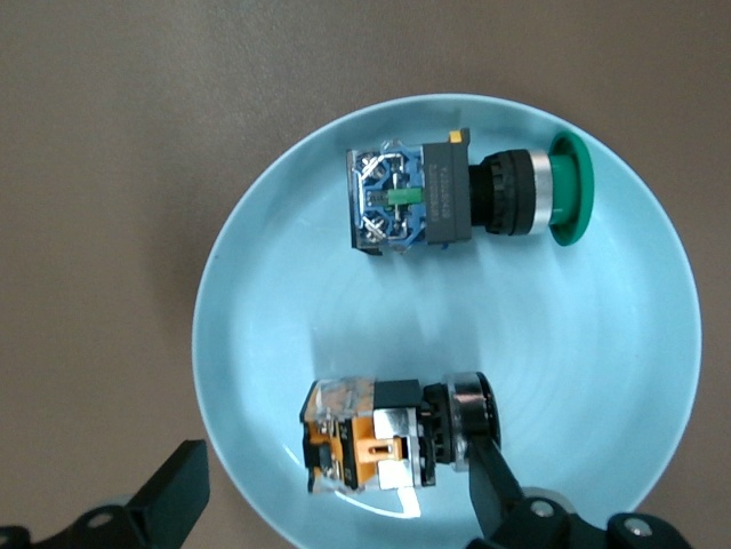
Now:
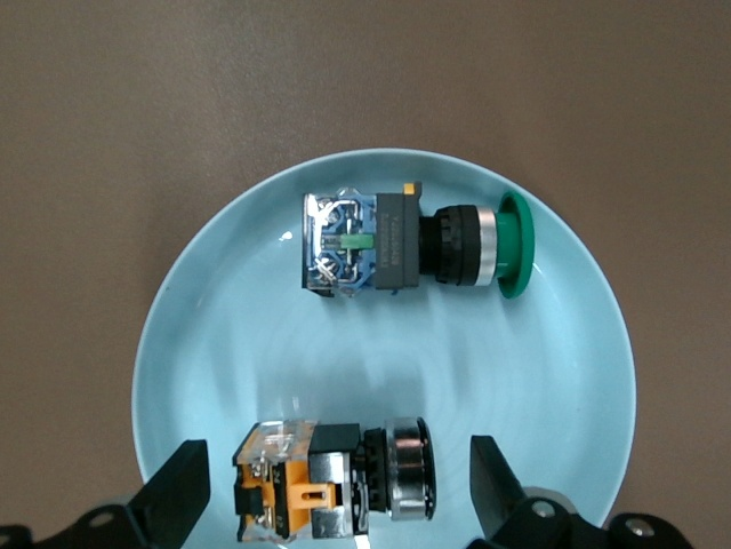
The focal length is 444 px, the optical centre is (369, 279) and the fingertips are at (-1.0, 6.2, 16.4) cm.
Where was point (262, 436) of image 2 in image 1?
[322, 393]
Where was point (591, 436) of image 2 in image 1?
[650, 383]
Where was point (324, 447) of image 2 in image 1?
[387, 403]
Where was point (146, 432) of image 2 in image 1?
[209, 394]
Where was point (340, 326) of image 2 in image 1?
[390, 283]
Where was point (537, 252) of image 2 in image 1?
[595, 195]
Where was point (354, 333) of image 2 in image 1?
[405, 289]
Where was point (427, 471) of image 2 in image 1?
[492, 424]
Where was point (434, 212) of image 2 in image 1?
[482, 159]
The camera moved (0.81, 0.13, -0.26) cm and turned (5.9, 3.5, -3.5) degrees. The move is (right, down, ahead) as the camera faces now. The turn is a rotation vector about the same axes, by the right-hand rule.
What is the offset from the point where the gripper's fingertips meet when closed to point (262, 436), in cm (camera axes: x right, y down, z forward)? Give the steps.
Match in image 1: (322, 393)
Lens distortion: small
Corrected for the turn = (322, 393) rotated by (-5.9, -3.5, 3.5) degrees = (284, 440)
Disparity in x = 284 - 262 = 22 px
Pixels from centre = 284 - 369 = -85 px
Depth = (focal length × move right - pixels from centre × move ahead) / disparity = (444 × 0.81 - (-85) × (-0.26)) / 22 = (359.64 - 22.1) / 22 = 337.54 / 22 = 15.3 cm
Right of the camera = (x - centre x) × depth / focal length = (262 - 369) × 15.3 / 444 = -3.7 cm
Down from the camera = (y - centre y) × depth / focal length = (436 - 279) × 15.3 / 444 = 5.4 cm
Offset = (right, down, depth) - fingertips = (-3.7, 5.4, 15.3) - (-1.0, 6.2, 16.4) = (-2.7, -0.8, -1.1) cm
If I closed now, would that point be between the fingertips? maybe
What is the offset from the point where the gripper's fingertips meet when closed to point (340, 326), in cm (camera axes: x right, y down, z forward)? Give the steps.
Match in image 1: (390, 283)
Lens distortion: small
Corrected for the turn = (390, 283) rotated by (-5.9, -3.5, 3.5) degrees = (361, 329)
Disparity in x = 361 - 340 = 21 px
Pixels from centre = 361 - 369 = -8 px
Depth = (focal length × move right - pixels from centre × move ahead) / disparity = (444 × 0.81 - (-8) × (-0.26)) / 21 = (359.64 - 2.08) / 21 = 357.56 / 21 = 17.0 cm
Right of the camera = (x - centre x) × depth / focal length = (340 - 369) × 17.0 / 444 = -1.1 cm
Down from the camera = (y - centre y) × depth / focal length = (326 - 279) × 17.0 / 444 = 1.8 cm
Offset = (right, down, depth) - fingertips = (-1.1, 1.8, 17.0) - (-1.0, 6.2, 16.4) = (-0.1, -4.4, 0.6) cm
If I closed now, would that point be between the fingertips? no
